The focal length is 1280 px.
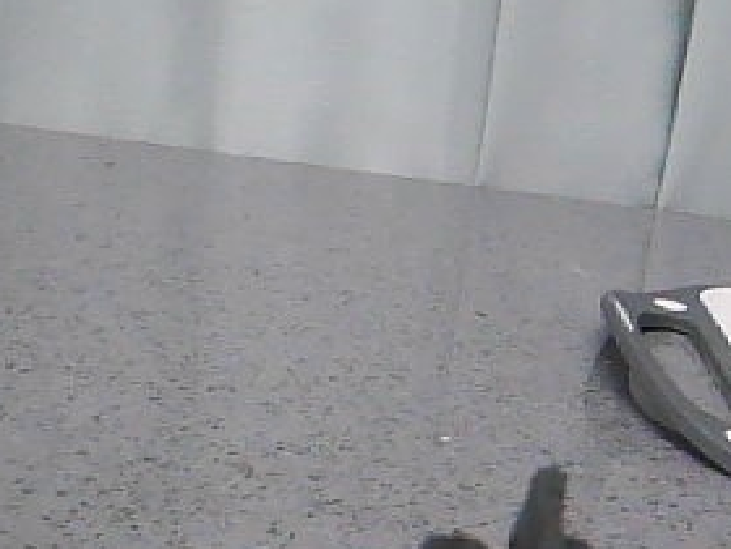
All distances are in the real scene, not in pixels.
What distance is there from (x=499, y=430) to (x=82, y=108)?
44.6 cm

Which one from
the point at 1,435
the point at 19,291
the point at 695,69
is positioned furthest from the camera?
the point at 695,69

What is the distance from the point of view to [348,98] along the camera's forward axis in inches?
30.88

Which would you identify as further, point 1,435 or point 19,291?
point 19,291

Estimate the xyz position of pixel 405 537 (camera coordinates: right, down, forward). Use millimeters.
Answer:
(11, 73, 354)

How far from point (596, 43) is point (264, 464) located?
454mm

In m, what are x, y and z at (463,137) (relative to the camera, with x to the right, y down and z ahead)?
(0.060, -0.084, 0.787)

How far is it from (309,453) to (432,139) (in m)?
0.42

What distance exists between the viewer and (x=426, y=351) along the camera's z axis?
0.50 metres

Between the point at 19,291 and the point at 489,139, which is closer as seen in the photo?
the point at 19,291

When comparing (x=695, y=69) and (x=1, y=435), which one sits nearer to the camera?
(x=1, y=435)

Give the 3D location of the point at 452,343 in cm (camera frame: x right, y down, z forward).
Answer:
(3.5, 2.8, 51.1)

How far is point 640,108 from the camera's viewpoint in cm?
77.7

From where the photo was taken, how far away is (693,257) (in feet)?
2.26

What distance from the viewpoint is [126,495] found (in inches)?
14.32

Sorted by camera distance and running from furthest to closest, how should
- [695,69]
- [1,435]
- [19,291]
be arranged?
1. [695,69]
2. [19,291]
3. [1,435]

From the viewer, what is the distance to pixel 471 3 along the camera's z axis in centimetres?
76.0

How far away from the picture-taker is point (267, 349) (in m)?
0.48

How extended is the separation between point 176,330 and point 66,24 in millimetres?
341

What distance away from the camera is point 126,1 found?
77.2cm

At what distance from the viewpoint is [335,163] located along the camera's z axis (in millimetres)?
798

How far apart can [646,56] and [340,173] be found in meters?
0.20

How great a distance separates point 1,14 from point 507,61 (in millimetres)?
292
